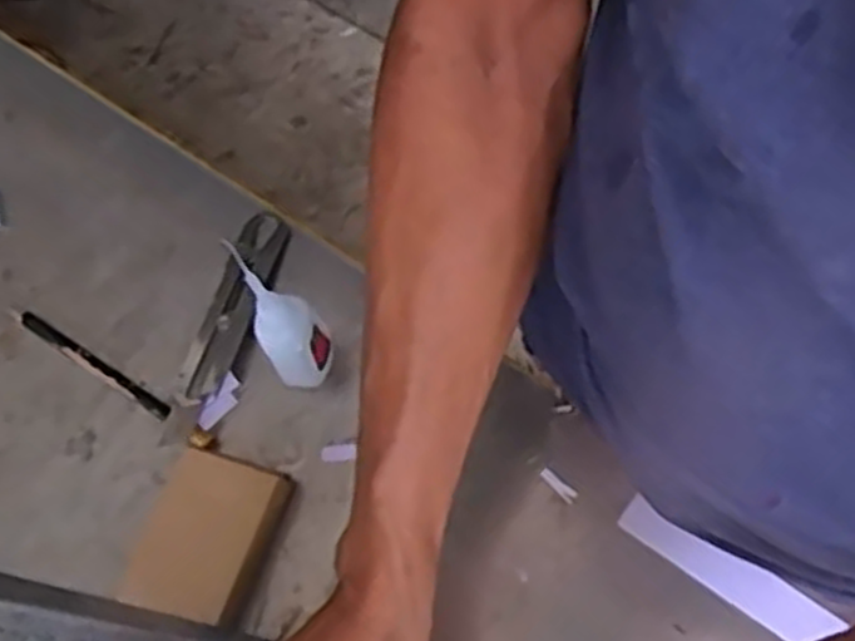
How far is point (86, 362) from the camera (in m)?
0.566
